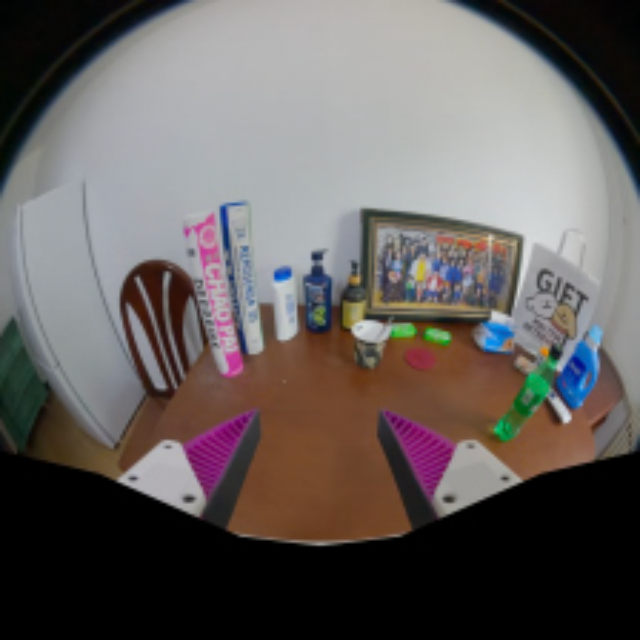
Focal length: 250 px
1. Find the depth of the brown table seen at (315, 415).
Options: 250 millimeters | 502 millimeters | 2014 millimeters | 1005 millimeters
502 millimeters
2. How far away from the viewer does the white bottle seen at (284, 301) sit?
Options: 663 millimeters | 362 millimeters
663 millimeters
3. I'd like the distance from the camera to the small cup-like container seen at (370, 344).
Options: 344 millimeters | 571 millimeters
571 millimeters
